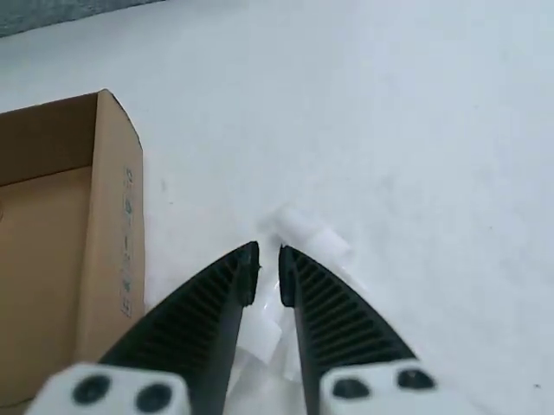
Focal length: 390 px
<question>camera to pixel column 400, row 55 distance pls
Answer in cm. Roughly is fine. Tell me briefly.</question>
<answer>29 centimetres or so.</answer>
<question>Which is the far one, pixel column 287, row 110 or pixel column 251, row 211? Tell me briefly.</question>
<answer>Farther: pixel column 287, row 110</answer>
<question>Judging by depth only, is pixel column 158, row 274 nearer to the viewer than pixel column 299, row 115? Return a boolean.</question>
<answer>True</answer>
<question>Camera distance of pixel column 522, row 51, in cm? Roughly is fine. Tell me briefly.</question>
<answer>About 29 centimetres from the camera.</answer>
